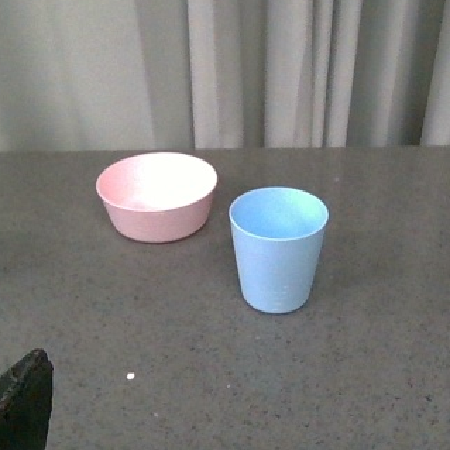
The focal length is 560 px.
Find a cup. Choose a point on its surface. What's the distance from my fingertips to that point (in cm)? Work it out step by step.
Where the fingertips would meet: at (280, 363), depth ≈ 10.0 cm
Cup: at (278, 223), depth ≈ 47.4 cm
Forward = object depth − fingertip depth = 47.4 − 10.0 = 37.4 cm
Right of the fingertips ≈ 2.8 cm
Down from the fingertips ≈ -3.4 cm
Total distance = √(forward² + right² + down²) = √(37.4² + 2.8² + (-3.4)²) = 37.7 cm
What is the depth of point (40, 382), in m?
0.093
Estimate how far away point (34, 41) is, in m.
0.667
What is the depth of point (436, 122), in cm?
72.3
